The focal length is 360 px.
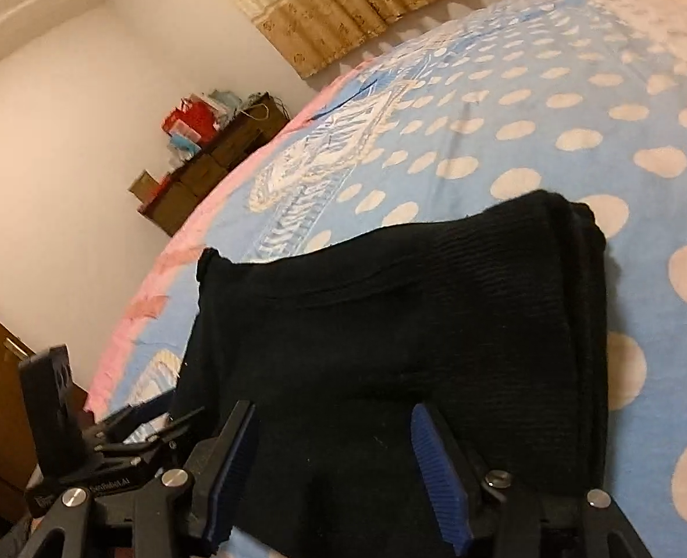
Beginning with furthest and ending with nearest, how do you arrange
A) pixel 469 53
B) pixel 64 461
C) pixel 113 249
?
pixel 113 249 → pixel 469 53 → pixel 64 461

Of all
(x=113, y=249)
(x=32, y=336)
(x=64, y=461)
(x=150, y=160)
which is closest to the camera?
(x=64, y=461)

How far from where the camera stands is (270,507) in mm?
134

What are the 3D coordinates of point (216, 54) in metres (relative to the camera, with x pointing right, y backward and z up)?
(-0.989, -2.320, 1.835)

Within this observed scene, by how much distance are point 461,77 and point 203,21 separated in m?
2.734

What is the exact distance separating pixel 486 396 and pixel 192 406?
0.665ft

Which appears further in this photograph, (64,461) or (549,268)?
(64,461)

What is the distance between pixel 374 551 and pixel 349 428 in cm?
5.3

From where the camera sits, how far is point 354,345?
156 mm

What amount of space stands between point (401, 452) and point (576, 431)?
63 millimetres

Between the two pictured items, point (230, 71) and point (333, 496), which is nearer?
point (333, 496)

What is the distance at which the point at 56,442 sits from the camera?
0.154 m

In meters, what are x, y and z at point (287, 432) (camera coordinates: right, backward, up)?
(-0.026, -0.154, -0.072)

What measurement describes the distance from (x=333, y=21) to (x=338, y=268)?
2.358 m

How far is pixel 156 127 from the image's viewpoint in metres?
2.326

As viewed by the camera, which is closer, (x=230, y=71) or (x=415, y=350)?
(x=415, y=350)

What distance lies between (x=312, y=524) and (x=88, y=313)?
234.8 centimetres

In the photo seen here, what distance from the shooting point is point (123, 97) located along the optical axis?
84.30 inches

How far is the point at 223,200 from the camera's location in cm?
71.0

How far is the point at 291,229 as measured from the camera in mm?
378

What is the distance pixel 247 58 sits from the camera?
2.298 m

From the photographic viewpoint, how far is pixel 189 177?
191.3 centimetres

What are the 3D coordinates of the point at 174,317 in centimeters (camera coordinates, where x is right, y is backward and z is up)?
(-23.5, -45.6, -5.0)
